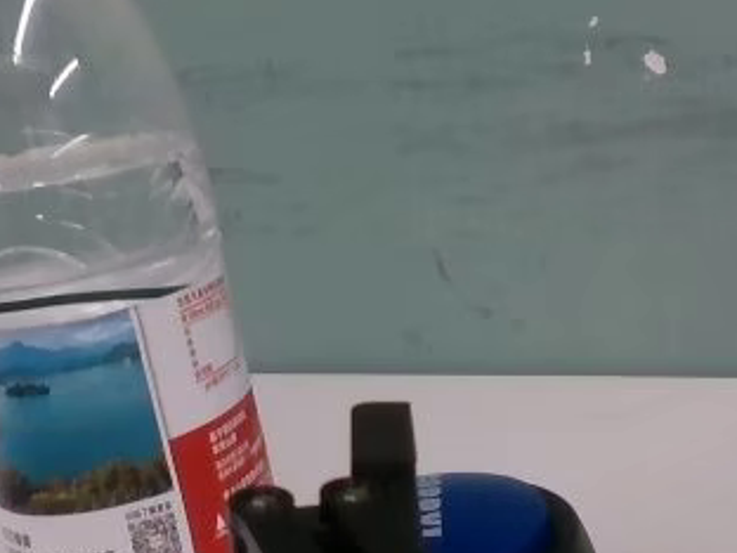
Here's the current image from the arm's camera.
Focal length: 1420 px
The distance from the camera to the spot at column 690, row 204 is 54.3 centimeters.
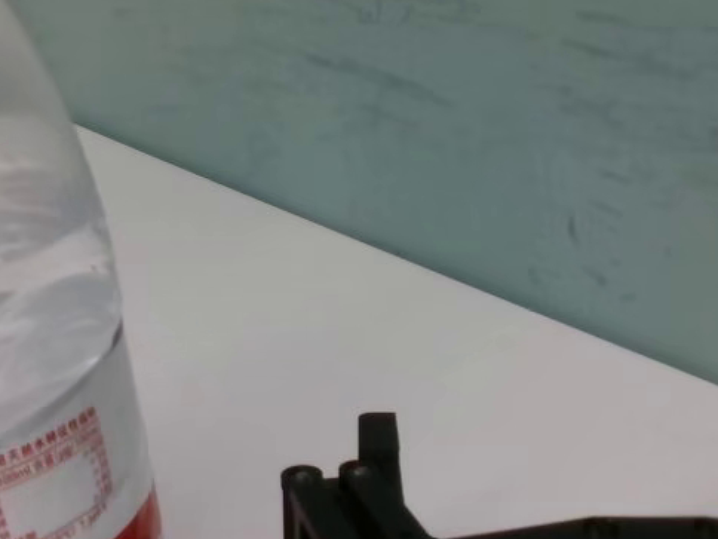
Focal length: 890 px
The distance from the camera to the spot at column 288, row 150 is 56.3 centimeters.
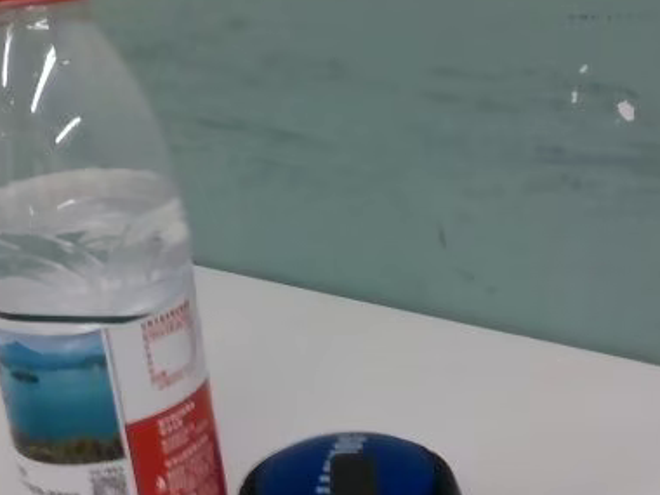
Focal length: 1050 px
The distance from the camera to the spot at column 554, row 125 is 51.8 centimeters.
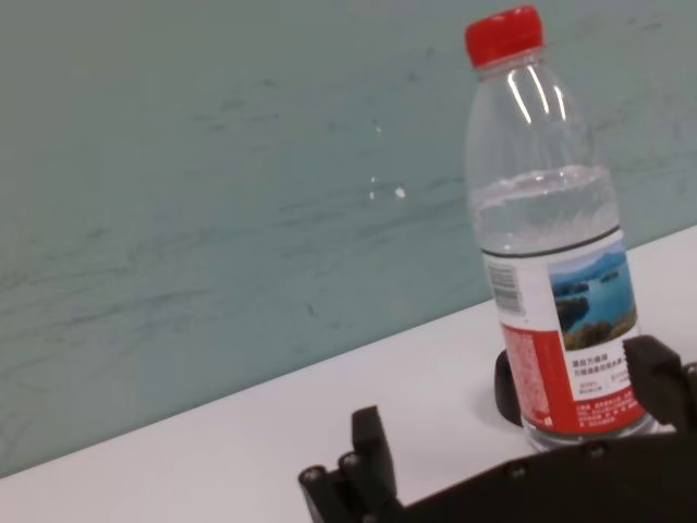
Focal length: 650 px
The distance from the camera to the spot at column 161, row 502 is 41.8 centimeters.
